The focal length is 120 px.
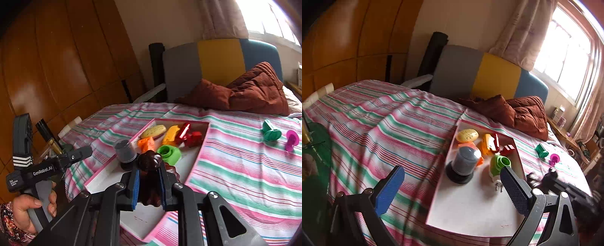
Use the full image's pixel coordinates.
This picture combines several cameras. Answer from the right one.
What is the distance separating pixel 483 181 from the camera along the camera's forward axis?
225 millimetres

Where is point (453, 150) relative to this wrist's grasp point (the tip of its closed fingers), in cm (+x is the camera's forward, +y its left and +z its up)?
(14.7, -0.4, -0.9)

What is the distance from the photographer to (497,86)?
895mm

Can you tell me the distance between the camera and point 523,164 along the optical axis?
30.5 centimetres

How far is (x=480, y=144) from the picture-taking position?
12.59 inches

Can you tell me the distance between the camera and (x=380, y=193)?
0.063m

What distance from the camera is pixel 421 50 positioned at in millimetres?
1092

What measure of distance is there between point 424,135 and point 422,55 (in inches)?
49.97

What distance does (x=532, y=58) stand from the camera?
71.3 cm

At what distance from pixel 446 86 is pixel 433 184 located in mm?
945

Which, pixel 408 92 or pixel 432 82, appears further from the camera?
pixel 432 82

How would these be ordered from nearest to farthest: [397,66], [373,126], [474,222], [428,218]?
[428,218]
[474,222]
[373,126]
[397,66]

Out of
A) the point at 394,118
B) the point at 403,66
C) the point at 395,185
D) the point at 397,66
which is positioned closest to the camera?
the point at 395,185

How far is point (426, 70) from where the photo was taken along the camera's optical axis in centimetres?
101.5

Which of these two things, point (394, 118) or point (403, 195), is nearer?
point (403, 195)

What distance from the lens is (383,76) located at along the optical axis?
2.985 feet

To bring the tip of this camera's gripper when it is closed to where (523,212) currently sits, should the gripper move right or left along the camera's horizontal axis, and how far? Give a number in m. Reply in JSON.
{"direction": "right", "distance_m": 0.052}

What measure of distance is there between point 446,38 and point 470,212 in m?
1.342

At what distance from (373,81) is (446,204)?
75.2 cm

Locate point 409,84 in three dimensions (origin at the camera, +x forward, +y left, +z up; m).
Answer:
(0.659, 0.271, 0.306)

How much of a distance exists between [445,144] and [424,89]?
896 mm

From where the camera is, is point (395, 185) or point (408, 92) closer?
point (395, 185)

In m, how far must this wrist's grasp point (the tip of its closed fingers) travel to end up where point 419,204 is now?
0.098

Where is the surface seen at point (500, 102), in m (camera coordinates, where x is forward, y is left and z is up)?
(0.439, -0.200, 0.125)

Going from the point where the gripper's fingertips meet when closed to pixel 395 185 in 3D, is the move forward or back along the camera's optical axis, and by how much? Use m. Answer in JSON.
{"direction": "back", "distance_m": 0.043}

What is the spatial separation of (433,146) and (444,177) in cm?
8.8

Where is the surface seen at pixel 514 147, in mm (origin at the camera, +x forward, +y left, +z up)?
(315, -191, -45)
